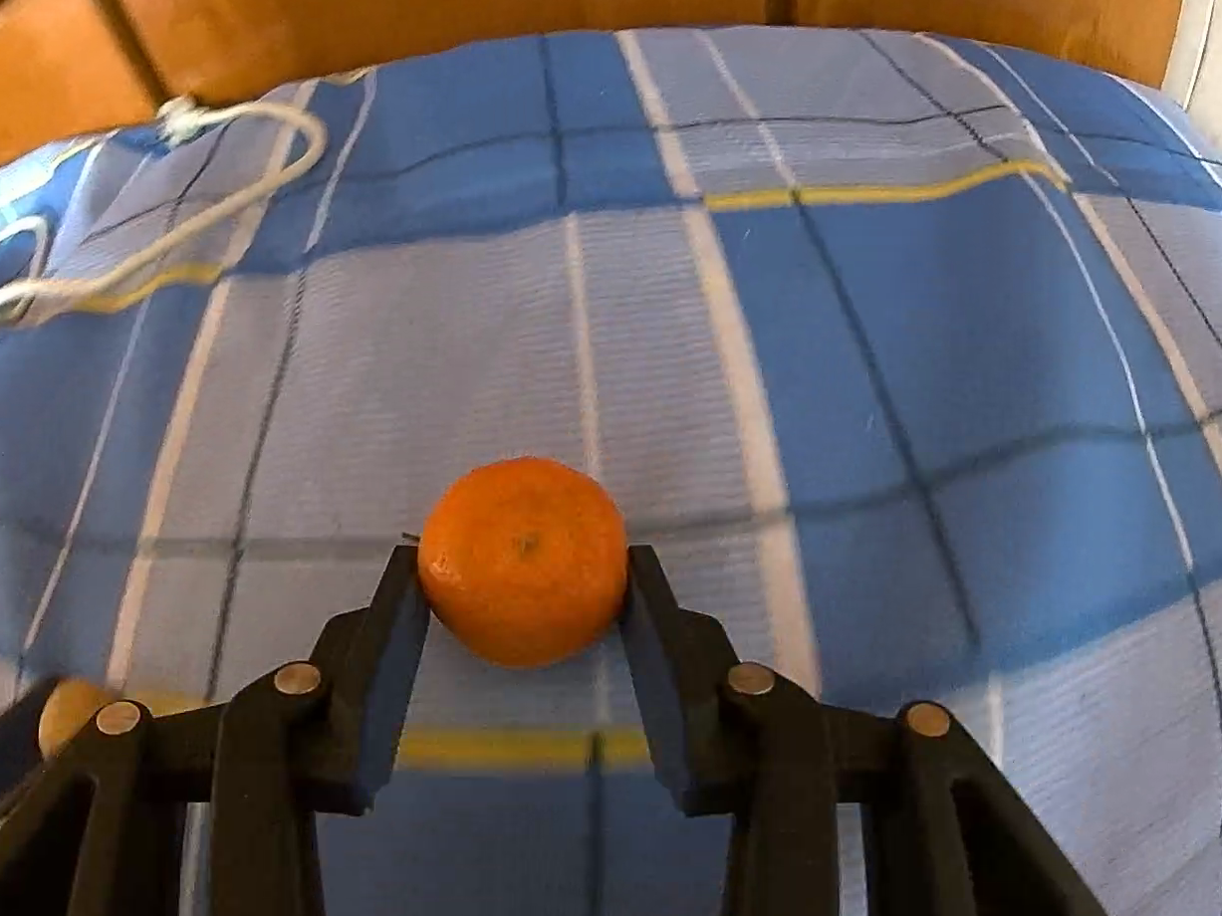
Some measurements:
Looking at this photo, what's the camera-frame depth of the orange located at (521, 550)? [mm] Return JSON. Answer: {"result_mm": 102}
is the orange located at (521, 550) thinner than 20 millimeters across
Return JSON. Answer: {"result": false}
